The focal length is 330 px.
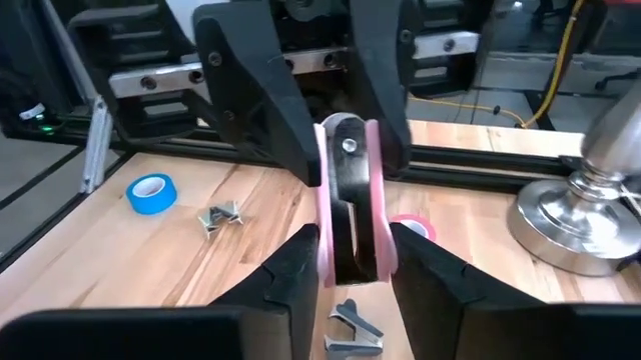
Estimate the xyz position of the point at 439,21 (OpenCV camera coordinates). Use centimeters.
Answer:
(5.5, -7.8, 15.8)

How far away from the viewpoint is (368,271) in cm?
10.4

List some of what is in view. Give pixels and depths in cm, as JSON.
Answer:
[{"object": "metal stapler remover", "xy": [368, 337], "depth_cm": 30.0}, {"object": "pink stapler", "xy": [351, 204], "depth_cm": 10.8}]

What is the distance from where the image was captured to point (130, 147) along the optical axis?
1.848 ft

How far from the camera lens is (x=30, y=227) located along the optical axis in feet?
1.43

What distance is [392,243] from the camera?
0.10 metres

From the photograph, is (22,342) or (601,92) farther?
(601,92)

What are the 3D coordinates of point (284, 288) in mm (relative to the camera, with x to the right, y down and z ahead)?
(-8, 22, 64)

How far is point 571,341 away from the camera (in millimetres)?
37

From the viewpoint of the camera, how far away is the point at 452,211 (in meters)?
0.44

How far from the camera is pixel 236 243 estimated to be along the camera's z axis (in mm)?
408

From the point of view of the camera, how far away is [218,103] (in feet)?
0.45

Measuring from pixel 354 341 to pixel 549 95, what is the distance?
104.66 inches

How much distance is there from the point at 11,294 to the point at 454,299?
0.49 meters

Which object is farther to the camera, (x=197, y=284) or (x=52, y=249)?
(x=52, y=249)

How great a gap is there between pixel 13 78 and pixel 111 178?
0.27 m

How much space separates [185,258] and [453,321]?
390mm

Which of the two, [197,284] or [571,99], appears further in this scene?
[571,99]
